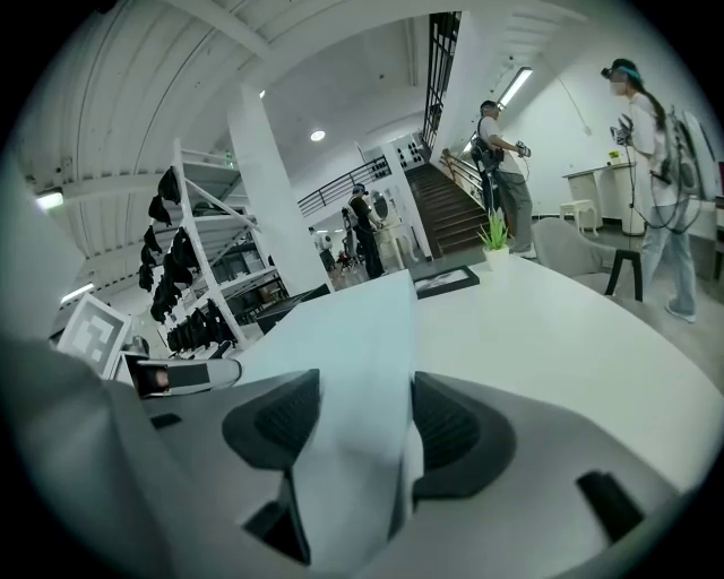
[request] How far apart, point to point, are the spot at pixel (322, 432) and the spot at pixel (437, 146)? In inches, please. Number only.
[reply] 229.4
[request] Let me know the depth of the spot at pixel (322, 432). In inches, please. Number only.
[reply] 3.2
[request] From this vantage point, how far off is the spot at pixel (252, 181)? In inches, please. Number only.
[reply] 36.7
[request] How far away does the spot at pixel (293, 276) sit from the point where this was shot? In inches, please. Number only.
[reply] 44.0
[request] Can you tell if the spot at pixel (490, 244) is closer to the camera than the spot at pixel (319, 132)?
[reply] yes
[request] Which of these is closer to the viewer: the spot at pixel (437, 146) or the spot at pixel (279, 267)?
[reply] spot at pixel (279, 267)
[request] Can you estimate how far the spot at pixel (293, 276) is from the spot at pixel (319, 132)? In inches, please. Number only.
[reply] 240.4
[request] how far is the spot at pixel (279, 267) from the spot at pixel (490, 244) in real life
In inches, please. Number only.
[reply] 45.9
